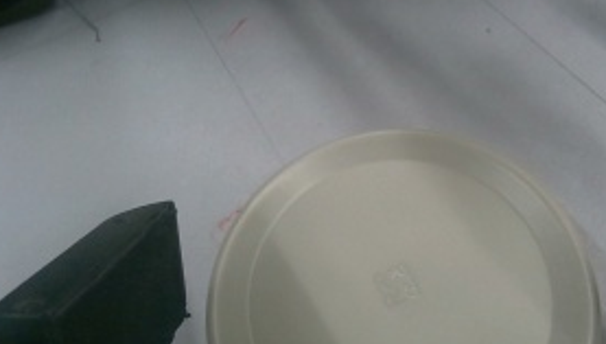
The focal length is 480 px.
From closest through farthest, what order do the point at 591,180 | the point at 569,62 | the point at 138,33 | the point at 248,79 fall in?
1. the point at 591,180
2. the point at 569,62
3. the point at 248,79
4. the point at 138,33

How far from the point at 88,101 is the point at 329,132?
87mm

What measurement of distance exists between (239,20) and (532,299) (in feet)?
0.456

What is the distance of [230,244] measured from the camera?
129 mm

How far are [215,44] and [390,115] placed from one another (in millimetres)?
72

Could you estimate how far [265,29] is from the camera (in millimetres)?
178

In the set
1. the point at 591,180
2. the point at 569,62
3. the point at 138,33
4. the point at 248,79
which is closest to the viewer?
the point at 591,180

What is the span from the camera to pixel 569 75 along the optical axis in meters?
0.140

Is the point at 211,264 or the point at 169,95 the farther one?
the point at 169,95

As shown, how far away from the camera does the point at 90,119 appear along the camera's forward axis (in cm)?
16.9

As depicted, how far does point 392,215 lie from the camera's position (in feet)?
0.412

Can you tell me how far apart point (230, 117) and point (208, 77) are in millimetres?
21

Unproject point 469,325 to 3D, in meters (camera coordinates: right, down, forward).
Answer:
(0.039, 0.036, 0.105)

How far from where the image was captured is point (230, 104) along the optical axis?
161mm

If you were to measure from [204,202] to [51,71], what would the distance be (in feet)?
0.297

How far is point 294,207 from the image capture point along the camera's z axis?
0.437 ft

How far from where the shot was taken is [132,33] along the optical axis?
19.0cm

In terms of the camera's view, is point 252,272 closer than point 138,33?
Yes

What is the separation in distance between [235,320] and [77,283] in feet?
0.181

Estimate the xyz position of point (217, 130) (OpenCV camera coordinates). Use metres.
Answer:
(-0.026, -0.013, 0.156)

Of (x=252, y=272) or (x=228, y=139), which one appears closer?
(x=252, y=272)

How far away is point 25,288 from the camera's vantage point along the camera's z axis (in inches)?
2.62

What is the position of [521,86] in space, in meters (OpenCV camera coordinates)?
(0.068, -0.026, 0.141)
